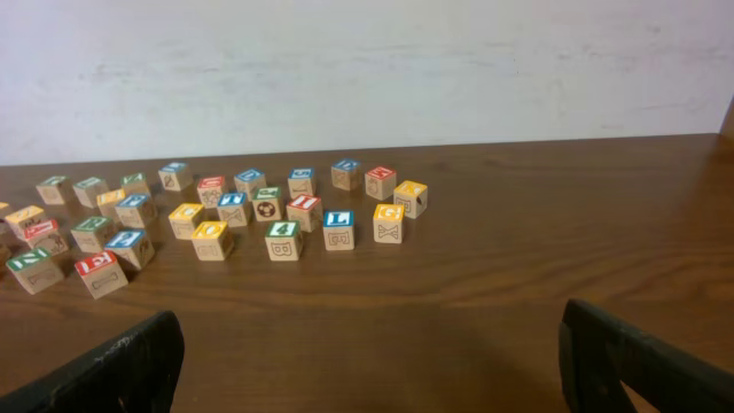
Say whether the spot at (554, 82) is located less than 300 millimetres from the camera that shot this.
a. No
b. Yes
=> a. No
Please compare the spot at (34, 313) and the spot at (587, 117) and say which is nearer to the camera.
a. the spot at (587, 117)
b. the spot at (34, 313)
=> b. the spot at (34, 313)
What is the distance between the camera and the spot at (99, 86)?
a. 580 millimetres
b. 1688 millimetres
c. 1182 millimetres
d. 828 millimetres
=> a. 580 millimetres
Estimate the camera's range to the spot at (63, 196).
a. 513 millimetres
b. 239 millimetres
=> a. 513 millimetres
